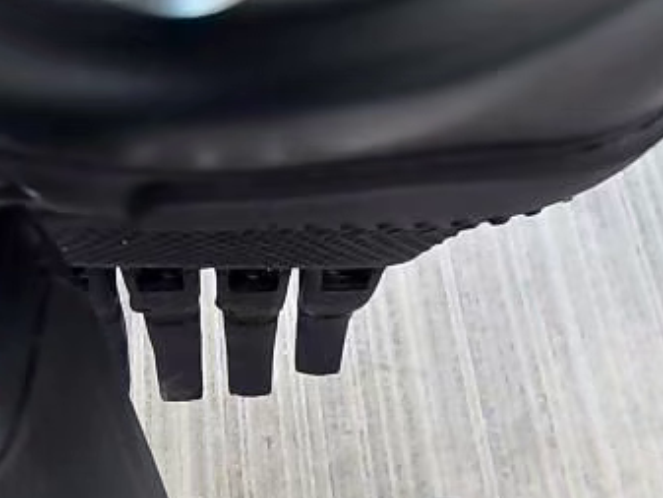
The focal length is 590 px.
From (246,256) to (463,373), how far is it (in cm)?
51.0

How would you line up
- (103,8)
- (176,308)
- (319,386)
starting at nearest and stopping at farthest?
(103,8)
(176,308)
(319,386)

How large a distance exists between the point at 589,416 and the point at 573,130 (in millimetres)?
552

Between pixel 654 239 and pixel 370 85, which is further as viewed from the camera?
pixel 654 239

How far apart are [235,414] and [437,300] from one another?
8.89 inches

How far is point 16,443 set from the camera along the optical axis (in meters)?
0.051

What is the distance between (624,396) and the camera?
568 millimetres

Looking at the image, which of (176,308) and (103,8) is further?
(176,308)

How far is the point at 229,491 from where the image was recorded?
0.511 m

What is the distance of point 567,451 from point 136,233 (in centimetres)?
55.7

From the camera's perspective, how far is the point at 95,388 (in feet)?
0.209

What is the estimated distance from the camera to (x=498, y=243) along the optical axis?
2.036ft

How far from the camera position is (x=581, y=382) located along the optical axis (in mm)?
570

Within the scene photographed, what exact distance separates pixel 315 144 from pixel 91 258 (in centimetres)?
4.3

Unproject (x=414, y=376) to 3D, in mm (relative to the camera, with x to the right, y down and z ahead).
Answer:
(76, 122, 563)

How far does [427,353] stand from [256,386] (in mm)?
412

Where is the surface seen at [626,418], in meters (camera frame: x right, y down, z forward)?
(0.261, 0.154, 0.561)

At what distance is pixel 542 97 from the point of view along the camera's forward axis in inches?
2.67

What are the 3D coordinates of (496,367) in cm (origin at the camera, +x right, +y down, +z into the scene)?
(15.2, 11.2, 57.1)

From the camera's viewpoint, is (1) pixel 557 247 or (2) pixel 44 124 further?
(1) pixel 557 247

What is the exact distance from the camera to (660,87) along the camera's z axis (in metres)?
0.074

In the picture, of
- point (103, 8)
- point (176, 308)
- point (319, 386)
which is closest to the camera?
point (103, 8)

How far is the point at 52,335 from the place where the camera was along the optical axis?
0.059 meters
